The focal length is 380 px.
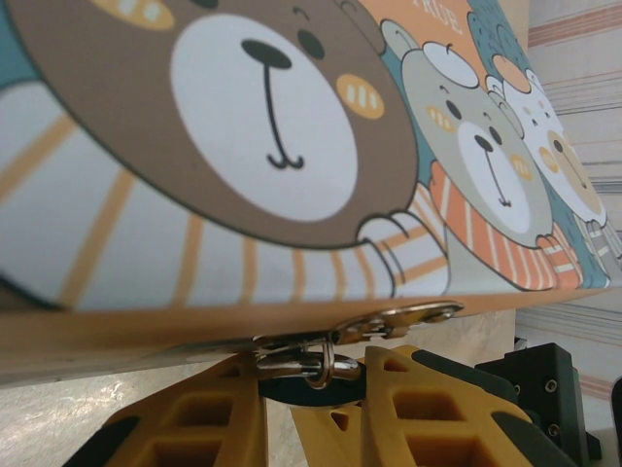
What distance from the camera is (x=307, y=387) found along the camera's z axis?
0.264 ft

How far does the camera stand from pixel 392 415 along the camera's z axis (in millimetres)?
63

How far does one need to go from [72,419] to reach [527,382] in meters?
0.172

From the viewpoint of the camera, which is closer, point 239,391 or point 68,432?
point 239,391

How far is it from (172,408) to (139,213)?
4.8 cm

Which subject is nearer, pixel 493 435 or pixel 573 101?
pixel 493 435

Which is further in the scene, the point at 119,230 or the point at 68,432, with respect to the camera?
the point at 68,432

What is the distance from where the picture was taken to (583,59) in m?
0.540

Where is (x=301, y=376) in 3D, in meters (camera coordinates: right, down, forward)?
(-0.001, 0.029, 0.077)

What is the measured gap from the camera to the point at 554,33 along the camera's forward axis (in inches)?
21.98

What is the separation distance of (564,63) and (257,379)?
677mm

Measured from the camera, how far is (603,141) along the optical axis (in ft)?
1.761

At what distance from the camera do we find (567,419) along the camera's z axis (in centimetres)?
13.1

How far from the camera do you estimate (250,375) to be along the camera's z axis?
78mm

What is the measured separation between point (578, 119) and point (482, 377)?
1.903 ft

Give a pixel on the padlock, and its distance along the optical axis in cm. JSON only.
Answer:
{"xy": [313, 390], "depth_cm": 8.0}

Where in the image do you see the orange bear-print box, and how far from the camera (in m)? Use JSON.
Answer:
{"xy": [243, 146], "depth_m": 0.040}

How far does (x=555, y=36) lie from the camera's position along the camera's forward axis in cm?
55.8

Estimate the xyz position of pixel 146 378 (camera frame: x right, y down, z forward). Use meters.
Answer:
(-0.067, 0.060, 0.156)
